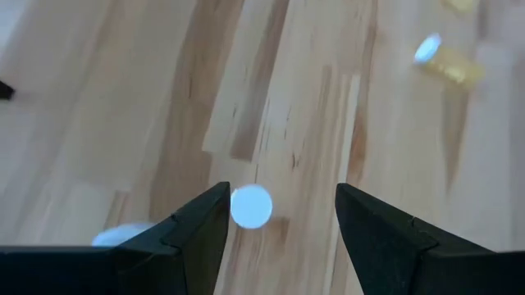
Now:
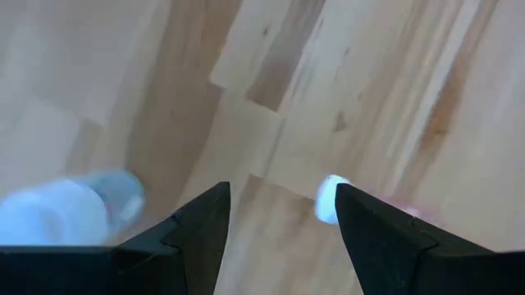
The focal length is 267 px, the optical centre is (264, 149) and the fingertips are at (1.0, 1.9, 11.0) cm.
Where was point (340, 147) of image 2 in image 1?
[297, 181]
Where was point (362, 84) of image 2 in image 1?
[303, 132]
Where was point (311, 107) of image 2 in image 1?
[273, 154]
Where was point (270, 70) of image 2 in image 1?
[242, 135]
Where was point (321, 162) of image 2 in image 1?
[287, 193]
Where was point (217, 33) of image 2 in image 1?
[203, 118]
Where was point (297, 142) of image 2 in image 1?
[268, 182]
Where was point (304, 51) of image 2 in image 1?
[262, 119]
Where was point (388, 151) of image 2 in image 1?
[330, 176]
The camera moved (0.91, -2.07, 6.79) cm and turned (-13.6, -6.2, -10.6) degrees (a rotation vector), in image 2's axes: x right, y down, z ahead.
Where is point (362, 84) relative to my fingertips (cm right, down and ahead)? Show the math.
Match in image 1: (303, 132)
Lens distortion: small
Without the rotation = (303, 132) rotated by (13.6, 6.2, 10.6) degrees = (344, 76)
Shift in x = 344 − 362 = -18 px
Pixels from centre = 344 − 264 = 80 px
Depth = (focal length × move right − pixels from centre × move ahead) / shift = (267 × 0.91 − 80 × 6.79) / (-18) = (242.97 − 543.2) / (-18) = -300.23 / (-18) = 16.7 cm
Right of the camera = (x − centre x) × depth / focal length = (362 − 264) × 16.7 / 267 = 6.1 cm
Down from the camera = (y − centre y) × depth / focal length = (84 − 149) × 16.7 / 267 = -4.1 cm
Offset = (right, down, depth) − fingertips = (6.1, -4.1, 16.7) − (1.0, 1.9, 11.0) = (5.1, -6.0, 5.7) cm
Is that point where the fingertips would close? no
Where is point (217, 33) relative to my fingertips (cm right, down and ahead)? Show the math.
Match in image 1: (203, 118)
Lens distortion: small
Without the rotation = (203, 118) rotated by (13.6, 6.2, 10.6) degrees = (243, 43)
Shift in x = 243 − 217 = 26 px
Pixels from centre = 243 − 264 = -21 px
Depth = (focal length × move right − pixels from centre × move ahead) / shift = (267 × 0.91 − (-21) × 6.79) / 26 = (242.97 − (-142.59)) / 26 = 385.56 / 26 = 14.8 cm
Right of the camera = (x − centre x) × depth / focal length = (217 − 264) × 14.8 / 267 = -2.6 cm
Down from the camera = (y − centre y) × depth / focal length = (33 − 149) × 14.8 / 267 = -6.4 cm
Offset = (right, down, depth) − fingertips = (-2.6, -6.4, 14.8) − (1.0, 1.9, 11.0) = (-3.6, -8.3, 3.8) cm
Is that point where the fingertips would close? no
